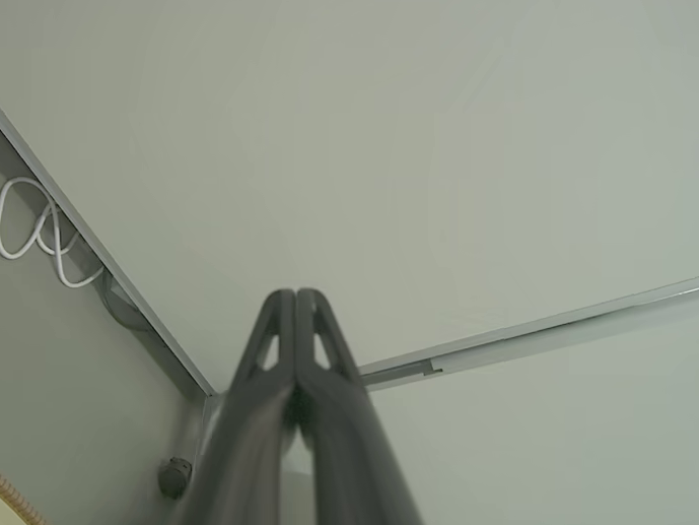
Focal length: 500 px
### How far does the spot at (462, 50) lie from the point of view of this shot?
62.3cm

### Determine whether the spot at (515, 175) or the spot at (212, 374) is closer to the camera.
the spot at (515, 175)

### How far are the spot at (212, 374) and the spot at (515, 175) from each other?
62.9cm

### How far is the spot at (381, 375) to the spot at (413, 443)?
20.6cm

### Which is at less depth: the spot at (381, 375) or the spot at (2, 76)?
the spot at (2, 76)

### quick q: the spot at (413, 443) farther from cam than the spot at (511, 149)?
yes

